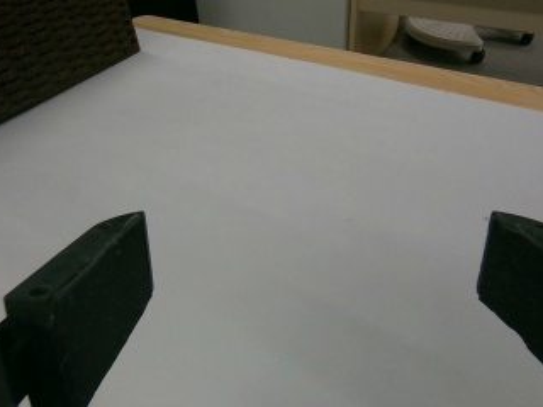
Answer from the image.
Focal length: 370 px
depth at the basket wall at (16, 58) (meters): 0.408
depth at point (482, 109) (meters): 0.359
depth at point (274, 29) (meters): 1.613
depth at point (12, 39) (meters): 0.400
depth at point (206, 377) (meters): 0.202
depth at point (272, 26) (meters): 1.604
